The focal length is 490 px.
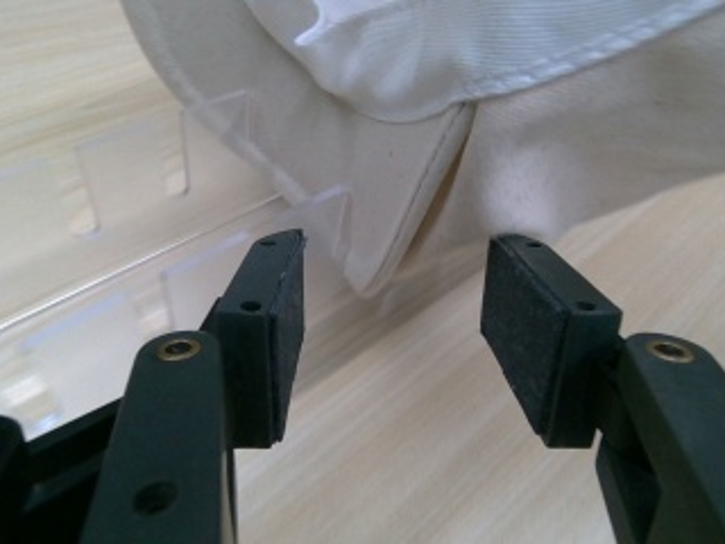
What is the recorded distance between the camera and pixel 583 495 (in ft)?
0.608

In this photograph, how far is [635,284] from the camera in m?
0.250

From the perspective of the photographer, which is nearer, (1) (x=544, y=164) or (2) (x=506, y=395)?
(1) (x=544, y=164)

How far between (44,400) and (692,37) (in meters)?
0.184

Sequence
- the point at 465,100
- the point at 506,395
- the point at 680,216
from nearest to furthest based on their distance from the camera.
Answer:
the point at 465,100 → the point at 506,395 → the point at 680,216

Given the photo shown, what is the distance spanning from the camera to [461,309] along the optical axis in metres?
0.229

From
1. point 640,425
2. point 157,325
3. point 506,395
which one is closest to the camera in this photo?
point 640,425

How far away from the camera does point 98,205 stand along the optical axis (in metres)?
0.187

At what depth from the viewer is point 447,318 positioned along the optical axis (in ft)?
0.740

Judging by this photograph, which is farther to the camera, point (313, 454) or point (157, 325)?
point (313, 454)

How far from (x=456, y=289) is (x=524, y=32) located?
0.478 ft

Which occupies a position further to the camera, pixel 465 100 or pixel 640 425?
pixel 465 100

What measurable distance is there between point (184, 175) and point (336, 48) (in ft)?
0.330

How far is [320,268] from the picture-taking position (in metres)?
0.200

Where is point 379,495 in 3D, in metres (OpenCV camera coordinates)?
(0.006, 0.081, 0.177)

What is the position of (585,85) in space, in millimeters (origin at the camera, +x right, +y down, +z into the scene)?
(47, -39, 103)

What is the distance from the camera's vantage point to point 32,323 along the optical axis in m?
0.199

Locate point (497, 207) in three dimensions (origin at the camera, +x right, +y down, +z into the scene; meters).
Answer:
(0.031, -0.015, 0.115)

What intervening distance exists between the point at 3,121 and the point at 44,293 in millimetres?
130

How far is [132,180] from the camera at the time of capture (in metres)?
0.191

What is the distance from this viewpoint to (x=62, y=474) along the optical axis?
0.213 feet

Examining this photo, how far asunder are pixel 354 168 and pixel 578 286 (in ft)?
0.307
